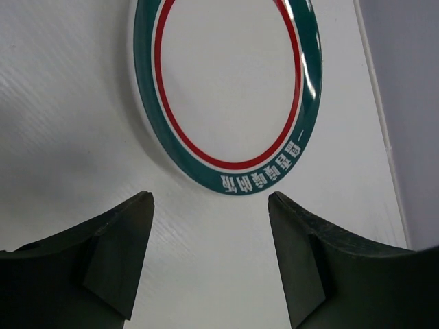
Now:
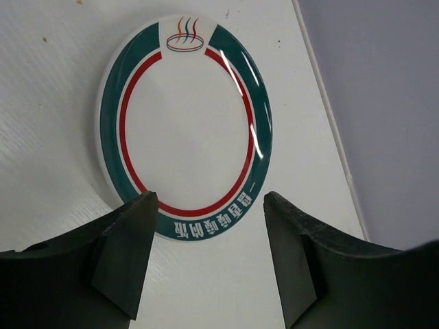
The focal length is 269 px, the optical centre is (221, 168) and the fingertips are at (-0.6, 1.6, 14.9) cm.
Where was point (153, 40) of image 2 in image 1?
out of view
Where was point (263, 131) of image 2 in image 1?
[313, 59]
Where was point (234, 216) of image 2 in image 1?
[283, 168]
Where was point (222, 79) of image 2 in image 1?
[265, 2]
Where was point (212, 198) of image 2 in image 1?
[259, 148]
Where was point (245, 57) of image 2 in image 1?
out of view
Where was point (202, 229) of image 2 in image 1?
[250, 182]
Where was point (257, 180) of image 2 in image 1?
[306, 127]
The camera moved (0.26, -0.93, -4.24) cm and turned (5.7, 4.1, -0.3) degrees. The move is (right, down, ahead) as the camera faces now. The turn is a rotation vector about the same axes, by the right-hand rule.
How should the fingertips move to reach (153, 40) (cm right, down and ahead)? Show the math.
Same point in image 1: out of view, so can't triangulate
Depth by eye ≈ 21.2 cm
Right of the camera = (x - centre x) × depth / focal length = (153 - 221) × 21.2 / 269 = -5.4 cm
Down from the camera = (y - centre y) × depth / focal length = (40 - 168) × 21.2 / 269 = -10.1 cm
From the fingertips = (right, down, depth) - fingertips = (-5.4, -10.1, 21.2) - (-0.6, 1.6, 14.9) = (-4.8, -11.7, 6.3) cm
Between the fingers? no
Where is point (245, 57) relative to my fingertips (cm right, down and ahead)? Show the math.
Same point in image 1: out of view, so can't triangulate
Depth by eye ≈ 28.3 cm
Right of the camera = (x - centre x) × depth / focal length = (245 - 221) × 28.3 / 269 = 2.5 cm
Down from the camera = (y - centre y) × depth / focal length = (57 - 168) × 28.3 / 269 = -11.7 cm
From the fingertips = (right, down, depth) - fingertips = (2.5, -11.7, 28.3) - (-0.6, 1.6, 14.9) = (3.1, -13.3, 13.4) cm
Between the fingers? no
